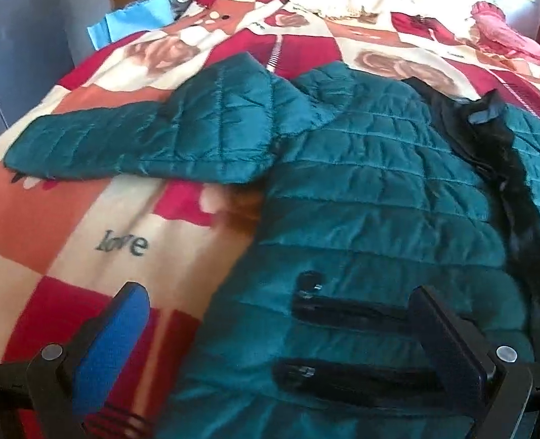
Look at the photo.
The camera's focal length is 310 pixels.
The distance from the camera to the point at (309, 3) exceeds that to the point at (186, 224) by 62 cm.
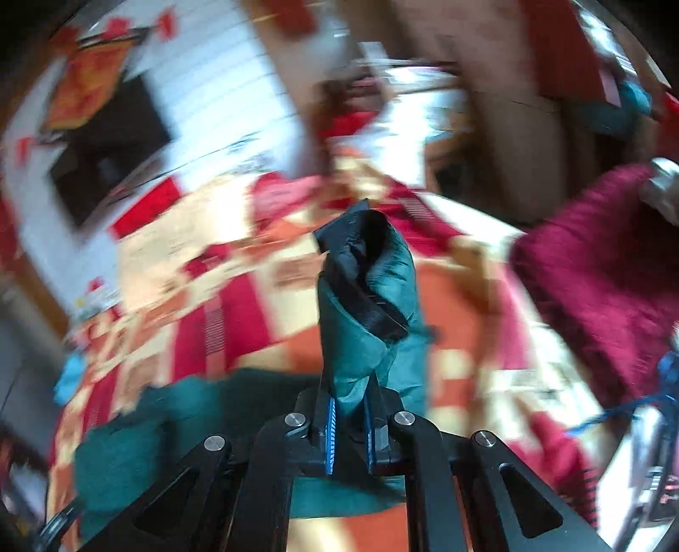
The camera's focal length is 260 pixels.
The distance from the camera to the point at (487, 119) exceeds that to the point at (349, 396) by 60 cm.
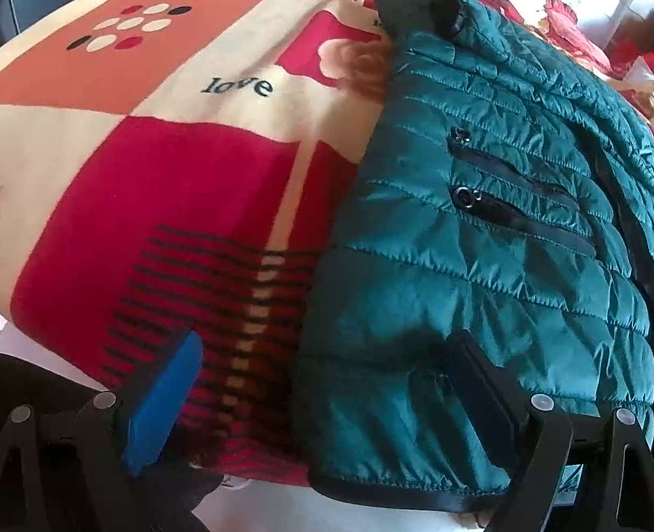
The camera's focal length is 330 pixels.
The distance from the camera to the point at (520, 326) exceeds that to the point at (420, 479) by 3 cm.
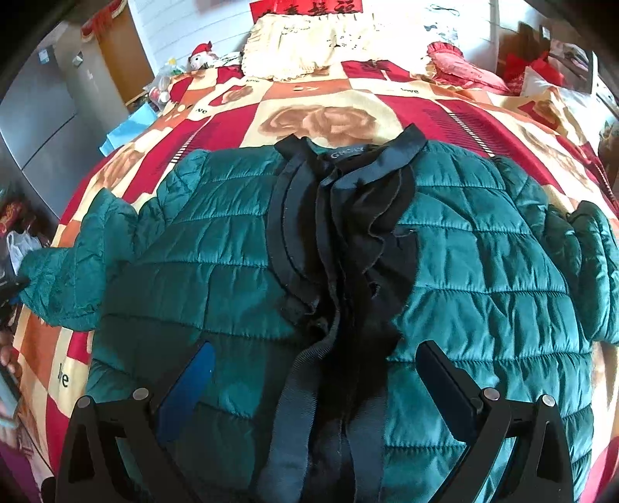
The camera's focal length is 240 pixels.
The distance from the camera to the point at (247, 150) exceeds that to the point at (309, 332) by 12 cm.
